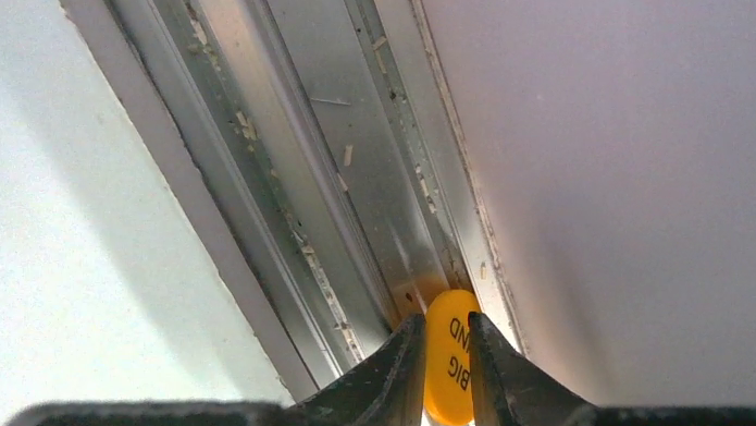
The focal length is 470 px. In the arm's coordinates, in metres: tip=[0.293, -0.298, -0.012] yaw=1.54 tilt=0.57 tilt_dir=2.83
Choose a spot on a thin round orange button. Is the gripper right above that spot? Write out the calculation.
Thin round orange button: pixel (448, 392)
Where the gripper would land: (442, 306)
Offset right in the image ≈ -0.001 m
Offset up in the image ≈ -0.020 m
Image right, in the arm's axes = (cos(yaw), sin(yaw)) = (cos(1.54), sin(1.54)) = (0.031, 1.000)
Image up, in the arm's axes = (-sin(yaw), cos(yaw)) = (-1.000, 0.031)
Move = offset right × image right + offset up × image up = -0.001 × (0.031, 1.000) + (-0.020) × (-1.000, 0.031) = (0.020, -0.002) m
Goal = tip + move = (0.293, -0.298) + (0.020, -0.002) = (0.313, -0.300) m
Distance to move = √(0.020² + (-0.002)²) = 0.02010 m
Lined up (within 0.02 m)? 0.02010 ≥ 0.02, so no
